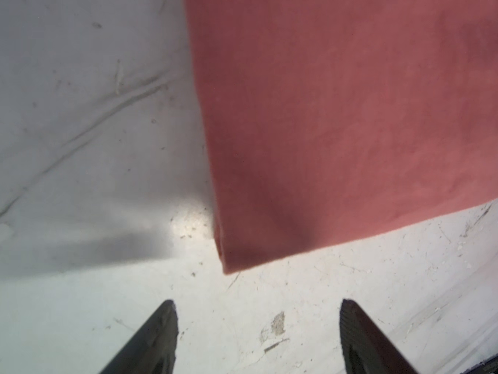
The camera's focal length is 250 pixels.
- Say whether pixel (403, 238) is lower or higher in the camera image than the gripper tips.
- In the camera image, pixel (403, 238) appears higher than the gripper tips.
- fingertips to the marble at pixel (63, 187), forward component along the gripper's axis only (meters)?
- Roughly 0.013 m ahead of the tips.
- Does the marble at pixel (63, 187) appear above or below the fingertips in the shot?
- In the shot, the marble at pixel (63, 187) is above the fingertips.
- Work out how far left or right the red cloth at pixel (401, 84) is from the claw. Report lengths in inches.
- Roughly 2.2 in right.
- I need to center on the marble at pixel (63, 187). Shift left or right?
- My answer: left.
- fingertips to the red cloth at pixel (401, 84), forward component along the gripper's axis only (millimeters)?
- Roughly 41 mm ahead of the tips.
